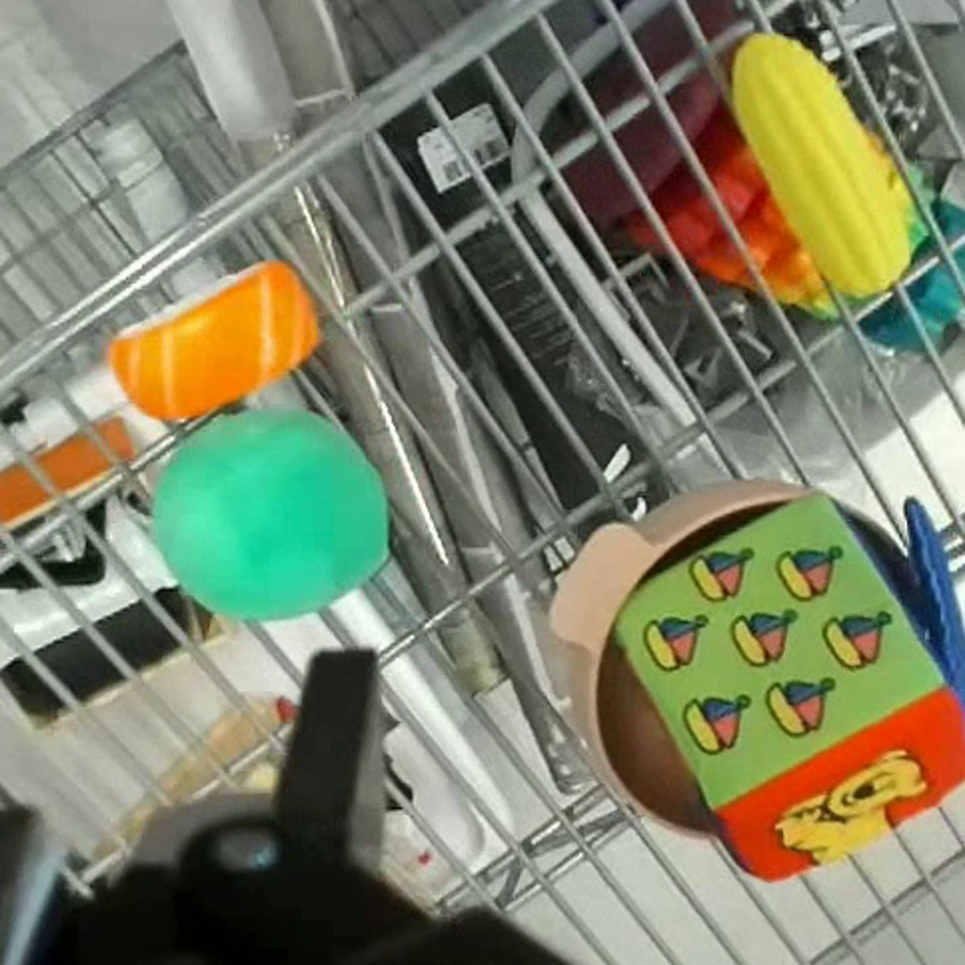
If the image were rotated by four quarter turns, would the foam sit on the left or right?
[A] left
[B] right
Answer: B
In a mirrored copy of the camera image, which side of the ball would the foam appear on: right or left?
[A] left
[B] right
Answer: A
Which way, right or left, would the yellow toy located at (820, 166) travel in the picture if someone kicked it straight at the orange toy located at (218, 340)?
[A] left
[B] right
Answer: A
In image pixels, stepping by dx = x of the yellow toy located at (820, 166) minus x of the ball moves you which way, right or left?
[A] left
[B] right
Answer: B
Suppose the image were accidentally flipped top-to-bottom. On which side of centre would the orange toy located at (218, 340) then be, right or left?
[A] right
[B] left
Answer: B
